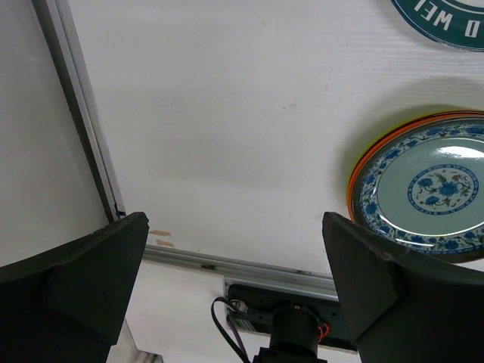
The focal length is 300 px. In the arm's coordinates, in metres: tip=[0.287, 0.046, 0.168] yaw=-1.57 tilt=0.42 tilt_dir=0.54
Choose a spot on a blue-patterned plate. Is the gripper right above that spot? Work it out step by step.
Blue-patterned plate: pixel (419, 189)
Spot straight below the gripper: (274, 121)
Offset right in the picture ≈ 0.134 m
Offset up in the picture ≈ -0.047 m
Picture right, in the arm's axes = (cos(yaw), sin(yaw)) = (cos(-1.57), sin(-1.57)) = (0.001, -1.000)
Picture up, in the arm's axes = (-sin(yaw), cos(yaw)) = (1.000, 0.001)
Move = offset right × picture right + offset up × picture up = 0.134 × (0.001, -1.000) + (-0.047) × (1.000, 0.001) = (-0.047, -0.134) m
Goal = tip + move = (0.287, 0.046) + (-0.047, -0.134) = (0.240, -0.088) m
Length of the move = √((-0.047)² + (-0.134)²) = 0.142 m
Lined up (within 0.02 m)? 0.142 ≥ 0.02, so no
